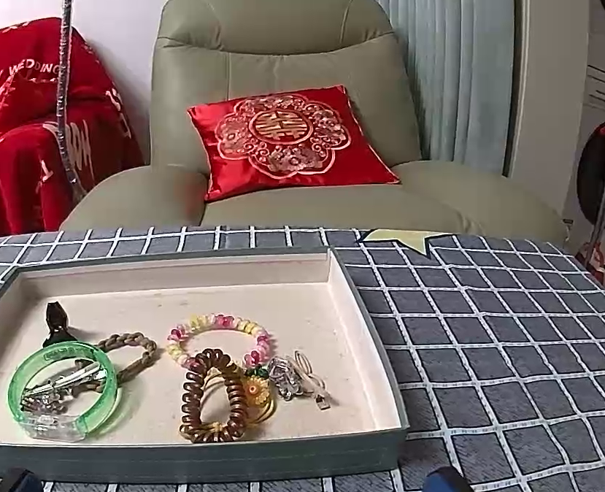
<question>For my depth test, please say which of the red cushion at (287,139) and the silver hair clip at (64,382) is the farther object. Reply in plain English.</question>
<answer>The red cushion sits farther back.</answer>
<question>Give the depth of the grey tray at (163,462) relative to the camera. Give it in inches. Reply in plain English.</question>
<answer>7.6 inches, roughly.</answer>
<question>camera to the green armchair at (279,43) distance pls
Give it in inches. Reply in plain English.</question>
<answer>Somewhere near 48.7 inches.</answer>
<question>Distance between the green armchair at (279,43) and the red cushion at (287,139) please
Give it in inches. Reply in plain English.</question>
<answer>It's about 17.4 inches.</answer>
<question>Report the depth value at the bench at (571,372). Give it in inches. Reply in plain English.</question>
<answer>Around 12.1 inches.</answer>
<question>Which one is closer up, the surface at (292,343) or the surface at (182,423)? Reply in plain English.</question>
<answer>The surface at (182,423).</answer>
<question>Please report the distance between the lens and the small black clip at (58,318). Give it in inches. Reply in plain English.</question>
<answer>Maybe 11.6 inches.</answer>
